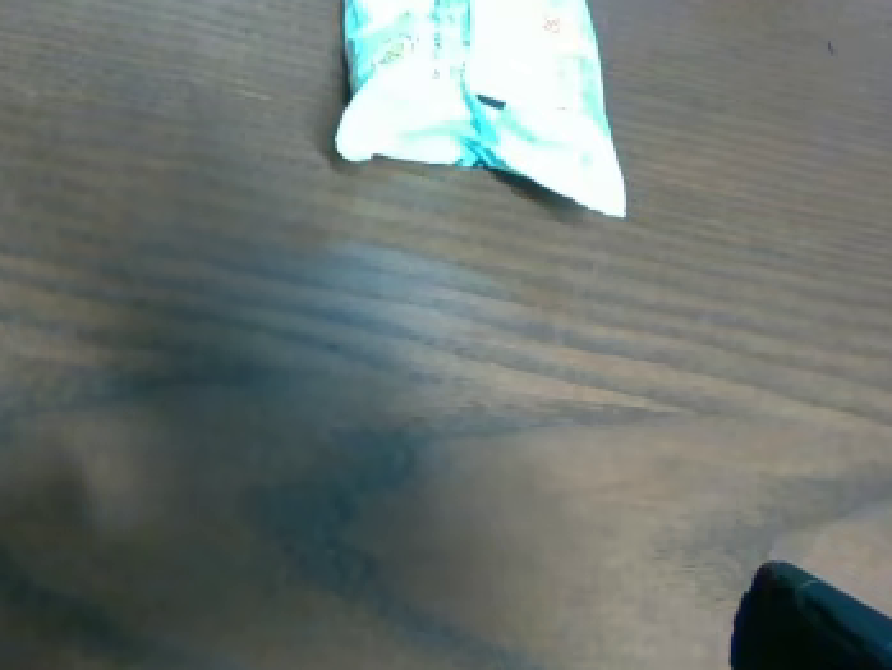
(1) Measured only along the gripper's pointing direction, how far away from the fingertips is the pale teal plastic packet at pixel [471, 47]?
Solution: About 6.9 in.
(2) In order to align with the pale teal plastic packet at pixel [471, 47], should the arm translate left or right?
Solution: Right.
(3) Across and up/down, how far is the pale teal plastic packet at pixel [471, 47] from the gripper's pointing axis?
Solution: Right 1.6 in, then up 1.5 in.
